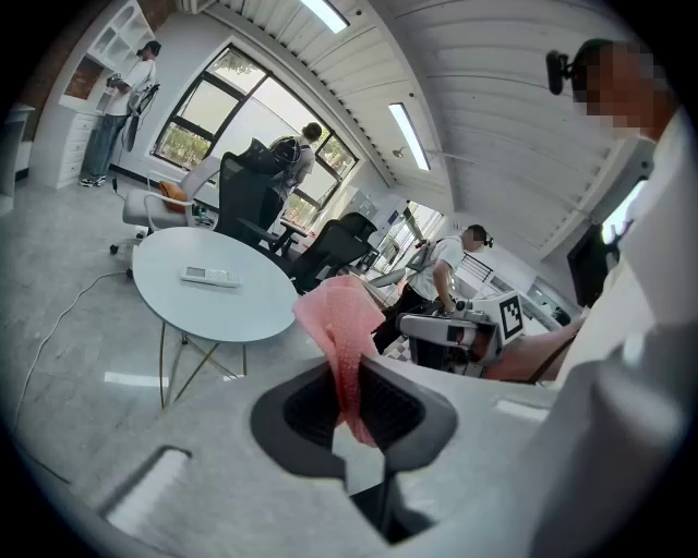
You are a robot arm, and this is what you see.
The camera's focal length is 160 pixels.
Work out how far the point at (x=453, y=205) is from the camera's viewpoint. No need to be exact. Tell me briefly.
About 2.8 metres.
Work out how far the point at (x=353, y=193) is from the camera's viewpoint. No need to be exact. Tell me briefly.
About 3.2 metres.
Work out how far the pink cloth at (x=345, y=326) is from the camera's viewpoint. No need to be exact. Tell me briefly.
About 0.1 metres.
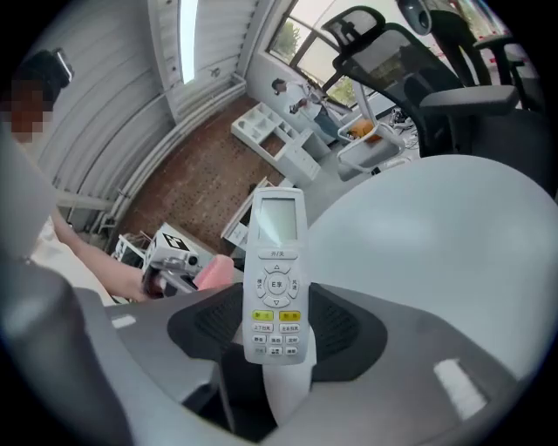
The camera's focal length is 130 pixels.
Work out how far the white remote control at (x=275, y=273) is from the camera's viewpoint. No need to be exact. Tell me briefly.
About 0.1 metres.
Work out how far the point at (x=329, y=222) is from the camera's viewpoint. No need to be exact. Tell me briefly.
About 0.3 metres.
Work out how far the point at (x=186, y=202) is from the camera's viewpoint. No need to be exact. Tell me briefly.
About 2.2 metres.
